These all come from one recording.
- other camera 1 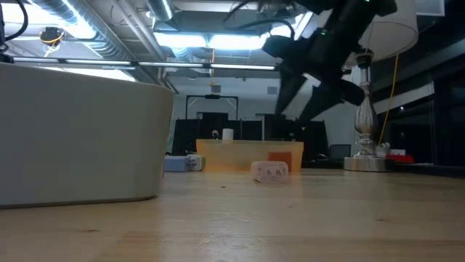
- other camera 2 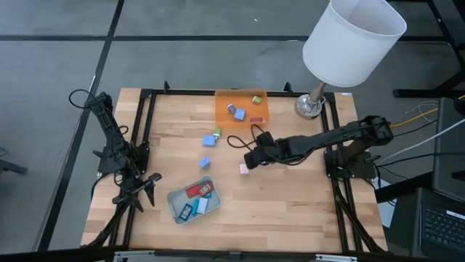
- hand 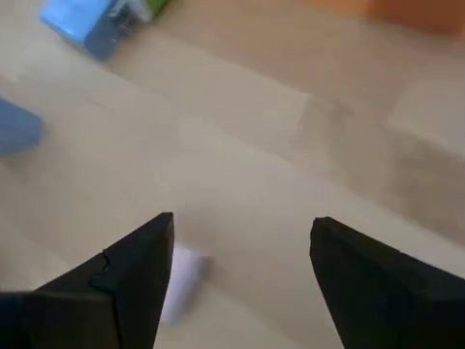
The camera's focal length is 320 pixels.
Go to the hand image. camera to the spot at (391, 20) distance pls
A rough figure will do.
21 centimetres
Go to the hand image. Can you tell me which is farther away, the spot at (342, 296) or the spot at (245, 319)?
the spot at (245, 319)
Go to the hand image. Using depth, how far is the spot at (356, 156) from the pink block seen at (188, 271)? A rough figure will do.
13 centimetres
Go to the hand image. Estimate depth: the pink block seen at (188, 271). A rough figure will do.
20 centimetres
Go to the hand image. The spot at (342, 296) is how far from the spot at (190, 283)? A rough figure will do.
13 centimetres
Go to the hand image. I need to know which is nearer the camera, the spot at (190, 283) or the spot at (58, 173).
the spot at (190, 283)
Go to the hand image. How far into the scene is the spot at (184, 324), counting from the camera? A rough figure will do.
20 centimetres
